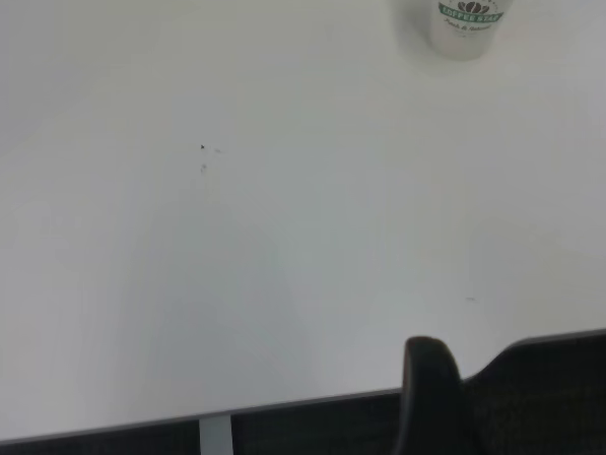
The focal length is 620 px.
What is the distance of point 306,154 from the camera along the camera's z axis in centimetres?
56.0

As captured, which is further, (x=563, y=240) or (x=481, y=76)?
(x=481, y=76)

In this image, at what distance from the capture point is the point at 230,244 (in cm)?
52.0

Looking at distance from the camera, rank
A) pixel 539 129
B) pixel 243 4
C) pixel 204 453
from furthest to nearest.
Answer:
1. pixel 204 453
2. pixel 243 4
3. pixel 539 129

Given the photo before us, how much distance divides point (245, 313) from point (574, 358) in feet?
3.607

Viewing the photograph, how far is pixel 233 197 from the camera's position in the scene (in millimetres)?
541

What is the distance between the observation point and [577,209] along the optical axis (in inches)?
20.81

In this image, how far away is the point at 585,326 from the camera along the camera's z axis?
18.97 inches

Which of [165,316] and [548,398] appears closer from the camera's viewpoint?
[165,316]

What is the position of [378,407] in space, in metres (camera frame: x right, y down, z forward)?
(0.162, 0.389, 1.336)

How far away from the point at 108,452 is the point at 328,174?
1.031 meters

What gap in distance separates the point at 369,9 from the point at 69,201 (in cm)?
34.8

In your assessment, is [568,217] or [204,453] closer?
[568,217]

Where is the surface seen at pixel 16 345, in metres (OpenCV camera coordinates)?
(-0.220, 0.091, 0.484)

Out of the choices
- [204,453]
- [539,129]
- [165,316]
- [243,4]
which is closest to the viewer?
[165,316]

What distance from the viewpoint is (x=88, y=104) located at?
590 millimetres

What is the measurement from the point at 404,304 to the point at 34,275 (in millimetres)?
300

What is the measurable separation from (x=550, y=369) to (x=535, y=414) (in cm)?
10.8

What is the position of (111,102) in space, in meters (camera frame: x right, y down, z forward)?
(-0.180, -0.118, 0.591)

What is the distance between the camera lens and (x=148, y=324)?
48.9 cm

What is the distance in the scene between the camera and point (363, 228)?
0.525 m

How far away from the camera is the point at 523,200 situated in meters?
0.534

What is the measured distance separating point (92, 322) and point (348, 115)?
0.288 m
